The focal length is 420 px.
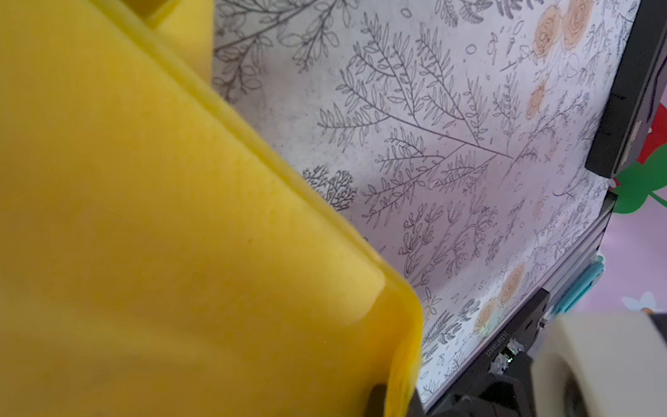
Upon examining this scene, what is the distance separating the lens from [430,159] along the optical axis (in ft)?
0.600

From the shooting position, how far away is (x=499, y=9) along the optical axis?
17.0cm

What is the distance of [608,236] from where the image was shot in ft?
1.802

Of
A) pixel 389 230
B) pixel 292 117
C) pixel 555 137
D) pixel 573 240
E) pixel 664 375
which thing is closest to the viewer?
pixel 664 375

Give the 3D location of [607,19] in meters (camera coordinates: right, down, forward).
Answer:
(0.191, -0.123, 0.259)

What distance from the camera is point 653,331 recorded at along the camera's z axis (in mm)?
80

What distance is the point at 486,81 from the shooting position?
0.614ft

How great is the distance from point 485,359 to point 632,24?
0.930ft

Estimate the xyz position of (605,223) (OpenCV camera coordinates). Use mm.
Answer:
(378, 21, 540)

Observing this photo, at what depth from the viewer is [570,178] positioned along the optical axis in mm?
343

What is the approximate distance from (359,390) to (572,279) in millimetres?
506

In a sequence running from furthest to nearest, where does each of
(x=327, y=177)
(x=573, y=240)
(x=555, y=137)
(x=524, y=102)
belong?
(x=573, y=240), (x=555, y=137), (x=524, y=102), (x=327, y=177)

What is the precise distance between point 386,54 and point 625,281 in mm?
588

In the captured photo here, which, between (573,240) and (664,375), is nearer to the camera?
(664,375)

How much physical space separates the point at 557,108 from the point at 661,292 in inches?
16.44

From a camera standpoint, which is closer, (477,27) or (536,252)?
(477,27)

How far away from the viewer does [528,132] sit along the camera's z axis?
9.60 inches

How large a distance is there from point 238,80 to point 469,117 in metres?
0.120

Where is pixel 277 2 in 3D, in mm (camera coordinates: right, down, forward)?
(-14, -49, 106)

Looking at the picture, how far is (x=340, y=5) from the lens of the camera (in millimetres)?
119

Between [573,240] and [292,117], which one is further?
[573,240]

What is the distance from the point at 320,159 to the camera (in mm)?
140

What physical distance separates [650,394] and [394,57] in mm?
113
